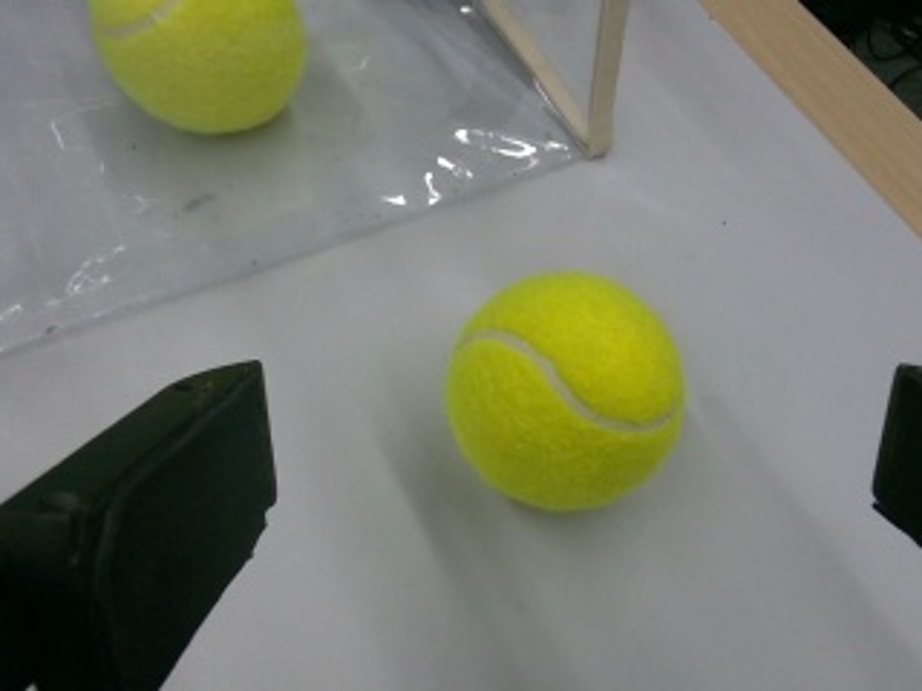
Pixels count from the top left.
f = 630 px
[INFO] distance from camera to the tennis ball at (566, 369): 0.15 meters
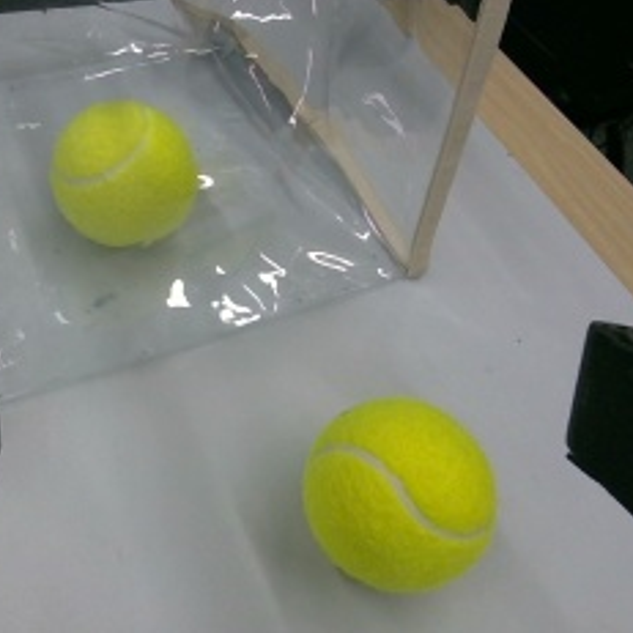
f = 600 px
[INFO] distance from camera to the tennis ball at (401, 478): 0.19 meters
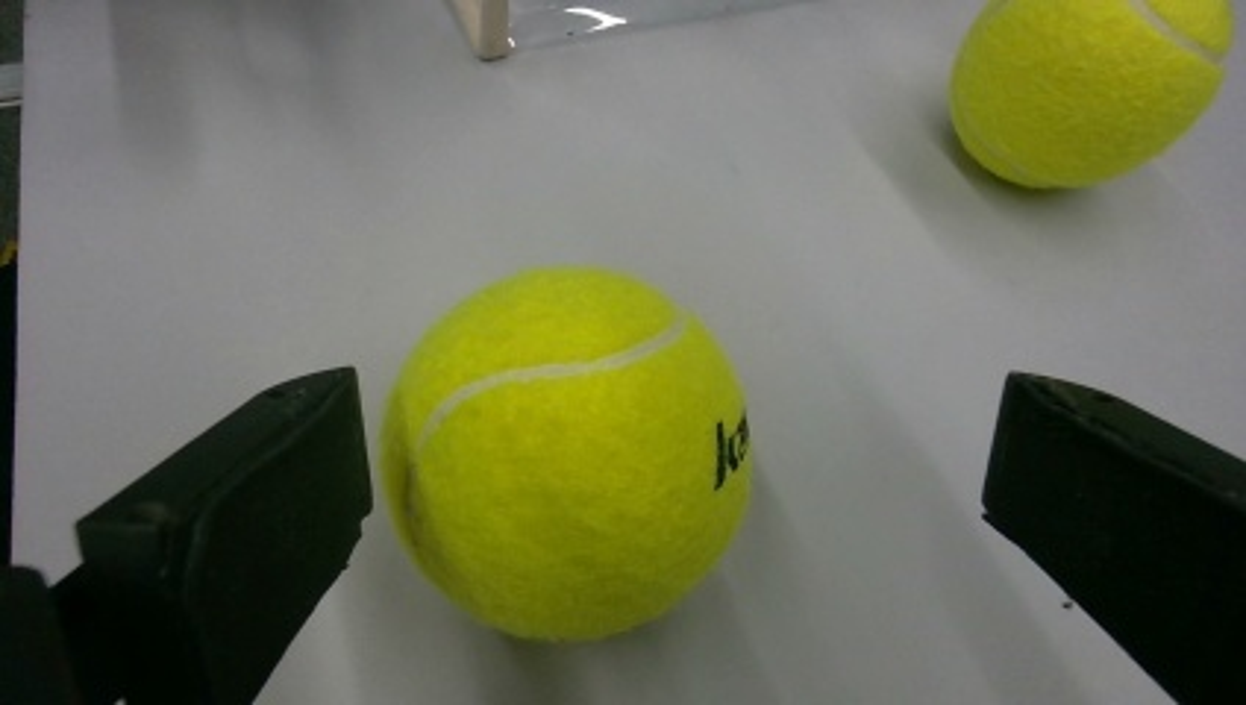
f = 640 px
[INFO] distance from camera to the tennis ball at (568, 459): 0.09 meters
